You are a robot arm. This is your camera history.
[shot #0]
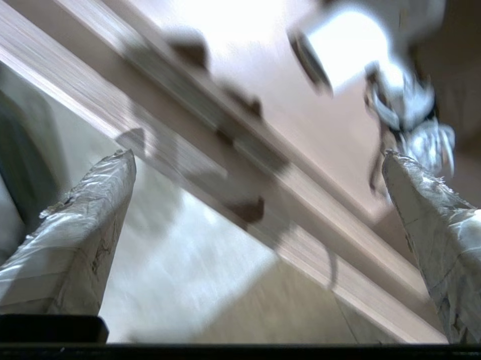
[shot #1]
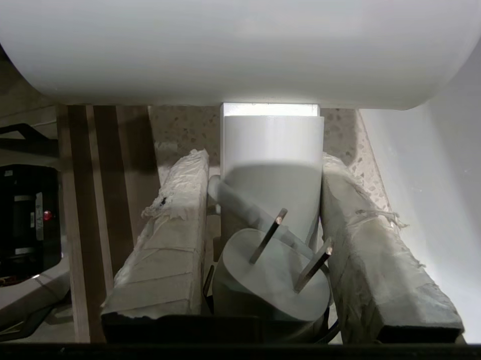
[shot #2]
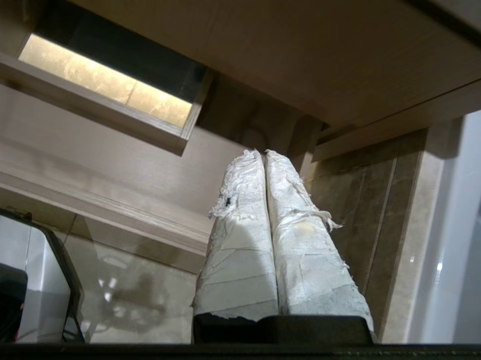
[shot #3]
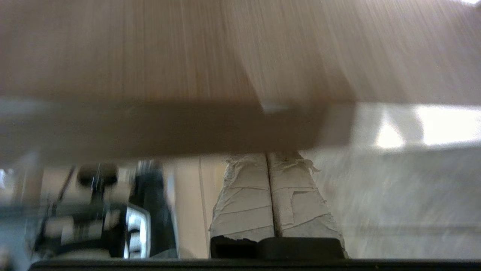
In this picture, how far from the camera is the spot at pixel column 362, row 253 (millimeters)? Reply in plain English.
The picture puts the spot at pixel column 362, row 253 at a depth of 481mm.
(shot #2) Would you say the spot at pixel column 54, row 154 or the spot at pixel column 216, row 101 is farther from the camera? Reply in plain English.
Checking the spot at pixel column 54, row 154 against the spot at pixel column 216, row 101, the farther from the camera turns out to be the spot at pixel column 216, row 101.
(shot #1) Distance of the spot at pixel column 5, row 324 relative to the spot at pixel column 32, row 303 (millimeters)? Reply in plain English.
A string stretched from the spot at pixel column 32, row 303 to the spot at pixel column 5, row 324 would measure 84mm.
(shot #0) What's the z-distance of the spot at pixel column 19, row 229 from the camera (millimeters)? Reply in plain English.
The distance from the camera to the spot at pixel column 19, row 229 is 427mm.
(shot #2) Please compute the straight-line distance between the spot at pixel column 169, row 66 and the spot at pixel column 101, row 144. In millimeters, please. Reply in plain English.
The spot at pixel column 101, row 144 lies at a distance from the spot at pixel column 169, row 66 of about 227mm.
